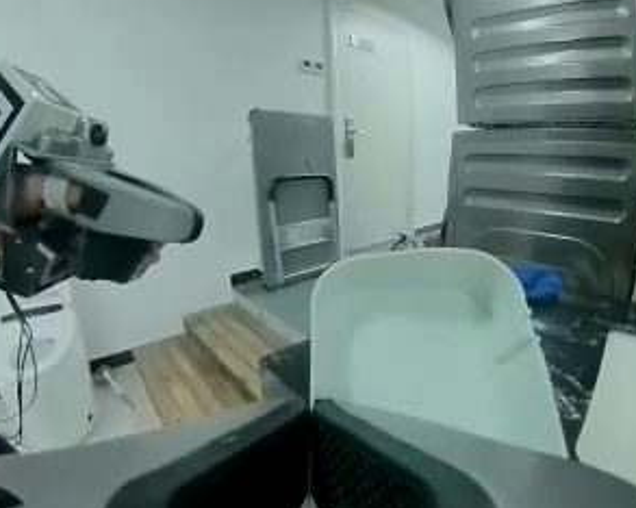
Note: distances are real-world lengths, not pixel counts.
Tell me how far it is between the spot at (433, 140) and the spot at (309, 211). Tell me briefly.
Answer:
approx 1.98 m
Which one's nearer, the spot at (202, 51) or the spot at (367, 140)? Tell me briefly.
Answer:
I'd say the spot at (202, 51).
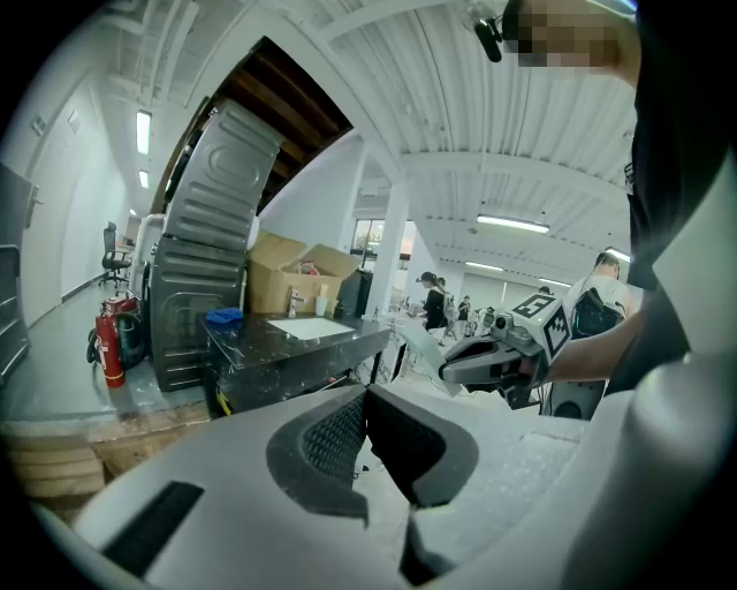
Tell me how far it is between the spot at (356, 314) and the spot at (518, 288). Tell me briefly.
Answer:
approx 4.81 m
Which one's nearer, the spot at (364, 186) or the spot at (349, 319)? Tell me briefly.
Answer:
I'd say the spot at (349, 319).
